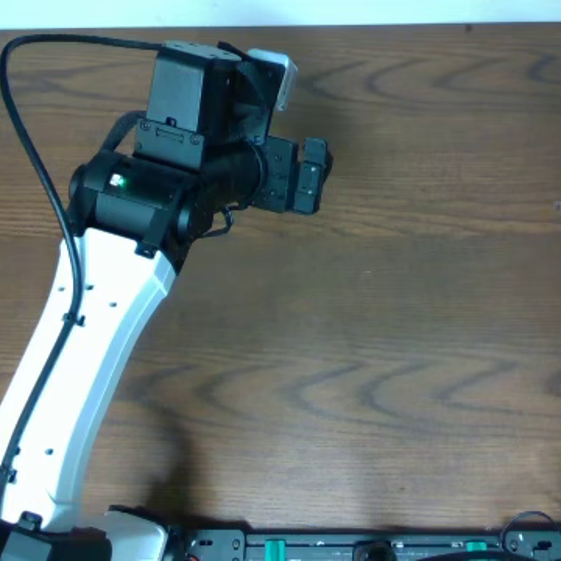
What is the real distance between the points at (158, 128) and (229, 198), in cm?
9.7
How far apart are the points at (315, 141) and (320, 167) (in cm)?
2.3
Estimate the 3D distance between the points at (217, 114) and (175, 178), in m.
0.07
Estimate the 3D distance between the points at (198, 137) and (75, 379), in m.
0.18
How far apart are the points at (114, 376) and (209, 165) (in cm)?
17.4
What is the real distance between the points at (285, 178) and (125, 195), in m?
0.18
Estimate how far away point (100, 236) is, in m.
0.45
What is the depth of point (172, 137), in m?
0.50
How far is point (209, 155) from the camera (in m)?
0.54
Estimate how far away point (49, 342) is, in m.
0.43
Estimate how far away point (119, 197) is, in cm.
45.5
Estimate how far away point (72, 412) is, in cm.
41.6
